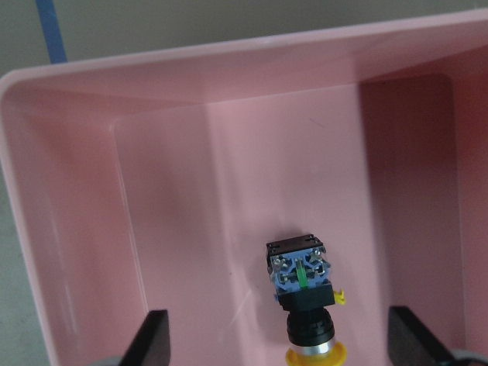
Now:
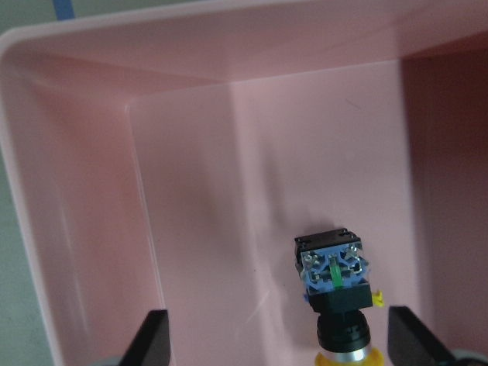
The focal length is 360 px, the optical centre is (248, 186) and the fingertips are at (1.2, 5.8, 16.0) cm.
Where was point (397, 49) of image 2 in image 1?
[355, 74]
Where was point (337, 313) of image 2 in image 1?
[303, 311]
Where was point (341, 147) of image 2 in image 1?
[307, 161]
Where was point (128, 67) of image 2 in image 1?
[113, 96]
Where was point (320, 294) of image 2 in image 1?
[288, 294]
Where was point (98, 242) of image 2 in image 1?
[86, 252]
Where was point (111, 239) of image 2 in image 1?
[97, 249]
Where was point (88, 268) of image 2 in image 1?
[78, 276]
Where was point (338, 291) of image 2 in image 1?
[304, 291]
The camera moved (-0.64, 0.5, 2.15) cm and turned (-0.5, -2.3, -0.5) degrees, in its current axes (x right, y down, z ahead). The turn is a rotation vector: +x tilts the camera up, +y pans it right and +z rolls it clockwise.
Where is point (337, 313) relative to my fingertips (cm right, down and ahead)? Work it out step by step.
In image 1: (303, 311)
Lens distortion: small
With the camera's turn undone = (303, 311) rotated by (0.5, 2.3, 0.5) degrees = (317, 309)
Shift in x = 317 − 337 = -20 px
Pixels from centre = 317 − 248 = 69 px
Depth = (focal length × move right − pixels from centre × move ahead) / shift = (360 × (-0.64) − 69 × 2.15) / (-20) = (-230.4 − 148.35) / (-20) = -378.75 / (-20) = 18.9 cm
Right of the camera = (x − centre x) × depth / focal length = (337 − 248) × 18.9 / 360 = 4.7 cm
Down from the camera = (y − centre y) × depth / focal length = (313 − 186) × 18.9 / 360 = 6.7 cm
Offset = (right, down, depth) − fingertips = (4.7, 6.7, 18.9) − (1.2, 5.8, 16.0) = (3.5, 0.9, 2.9) cm
Between the fingers? no
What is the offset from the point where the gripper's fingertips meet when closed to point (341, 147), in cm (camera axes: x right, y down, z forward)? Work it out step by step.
In image 1: (307, 161)
Lens distortion: small
With the camera's turn undone = (307, 161) rotated by (0.5, 2.3, 0.5) degrees = (322, 158)
Shift in x = 322 − 341 = -19 px
Pixels from centre = 322 − 248 = 74 px
Depth = (focal length × move right − pixels from centre × move ahead) / shift = (360 × (-0.64) − 74 × 2.15) / (-19) = (-230.4 − 159.1) / (-19) = -389.5 / (-19) = 20.5 cm
Right of the camera = (x − centre x) × depth / focal length = (341 − 248) × 20.5 / 360 = 5.3 cm
Down from the camera = (y − centre y) × depth / focal length = (147 − 186) × 20.5 / 360 = -2.2 cm
Offset = (right, down, depth) − fingertips = (5.3, -2.2, 20.5) − (1.2, 5.8, 16.0) = (4.1, -8.0, 4.5) cm
Between the fingers? no
